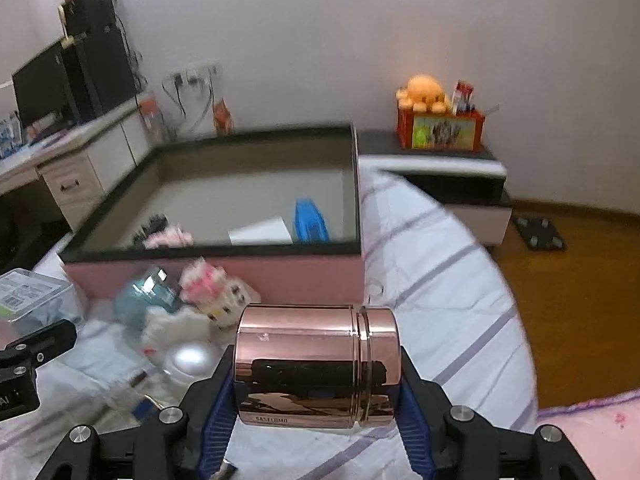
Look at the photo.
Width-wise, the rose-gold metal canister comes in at 2.0in.
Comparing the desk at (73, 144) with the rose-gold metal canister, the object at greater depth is the desk.
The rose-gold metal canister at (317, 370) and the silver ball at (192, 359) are 4.5in apart.
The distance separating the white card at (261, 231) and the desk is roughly 41.1in.
